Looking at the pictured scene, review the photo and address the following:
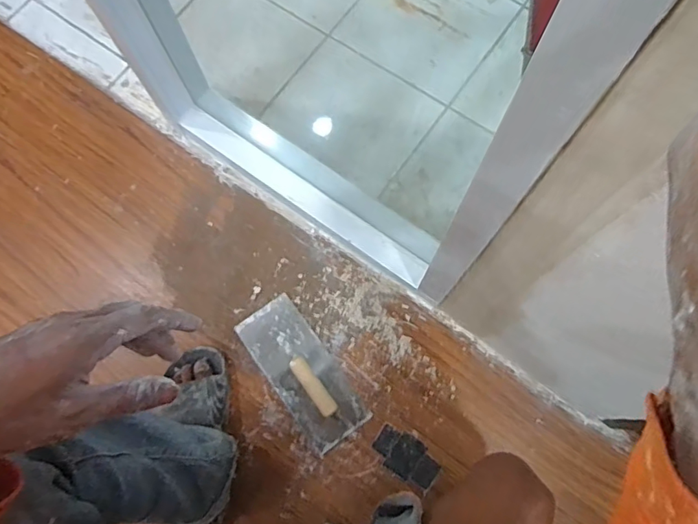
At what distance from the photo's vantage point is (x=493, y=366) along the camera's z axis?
0.887 meters

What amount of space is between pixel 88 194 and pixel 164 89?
26.0 cm

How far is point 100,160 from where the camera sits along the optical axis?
102.2cm

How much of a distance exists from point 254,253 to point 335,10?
57.2cm

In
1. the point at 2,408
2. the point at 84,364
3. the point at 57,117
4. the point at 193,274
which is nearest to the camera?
the point at 2,408

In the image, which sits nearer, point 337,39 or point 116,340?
point 116,340

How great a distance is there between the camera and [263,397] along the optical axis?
0.875 m

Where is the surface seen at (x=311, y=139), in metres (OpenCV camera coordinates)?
(-0.075, -0.244, 1.017)

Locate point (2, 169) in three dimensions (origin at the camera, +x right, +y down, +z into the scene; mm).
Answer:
(-686, -183, 1006)

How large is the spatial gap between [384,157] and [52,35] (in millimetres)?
779

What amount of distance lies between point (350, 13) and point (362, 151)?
332 mm

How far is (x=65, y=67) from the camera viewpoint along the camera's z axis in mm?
1077

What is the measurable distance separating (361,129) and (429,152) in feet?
0.473

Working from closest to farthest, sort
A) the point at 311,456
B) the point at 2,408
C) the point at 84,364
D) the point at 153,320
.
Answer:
the point at 2,408, the point at 84,364, the point at 153,320, the point at 311,456

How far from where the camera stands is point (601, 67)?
272 mm

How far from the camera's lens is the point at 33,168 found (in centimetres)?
100.0

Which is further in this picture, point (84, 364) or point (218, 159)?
point (218, 159)

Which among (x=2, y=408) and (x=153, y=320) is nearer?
(x=2, y=408)

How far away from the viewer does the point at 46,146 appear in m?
1.018

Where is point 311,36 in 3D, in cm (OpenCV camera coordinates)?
(-8.1, -48.0, 108.4)

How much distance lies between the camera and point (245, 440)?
858mm

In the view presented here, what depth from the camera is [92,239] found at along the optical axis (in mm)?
977

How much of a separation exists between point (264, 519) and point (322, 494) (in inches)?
3.95
